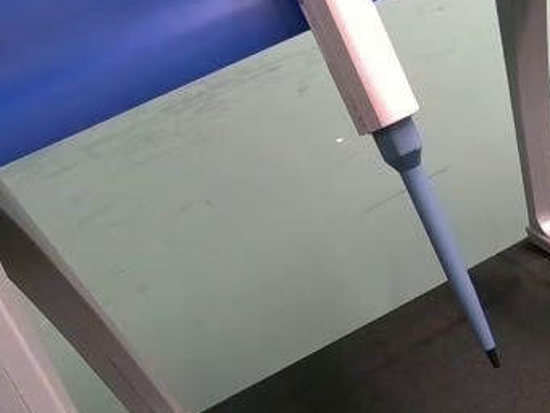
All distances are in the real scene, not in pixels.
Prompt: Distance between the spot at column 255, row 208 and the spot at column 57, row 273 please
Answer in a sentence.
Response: I'd say 38.3 cm.

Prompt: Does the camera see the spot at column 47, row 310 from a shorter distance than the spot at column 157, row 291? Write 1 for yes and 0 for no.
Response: 1

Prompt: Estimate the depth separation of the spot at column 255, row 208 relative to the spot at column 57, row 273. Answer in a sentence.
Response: It's 37.2 cm deeper.

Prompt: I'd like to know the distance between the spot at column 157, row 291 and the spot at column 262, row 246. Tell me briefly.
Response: Straight line: 12.0 cm.

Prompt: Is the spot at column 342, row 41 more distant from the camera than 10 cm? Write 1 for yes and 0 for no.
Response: 1

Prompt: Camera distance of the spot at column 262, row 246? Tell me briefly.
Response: 70.6 cm or so.

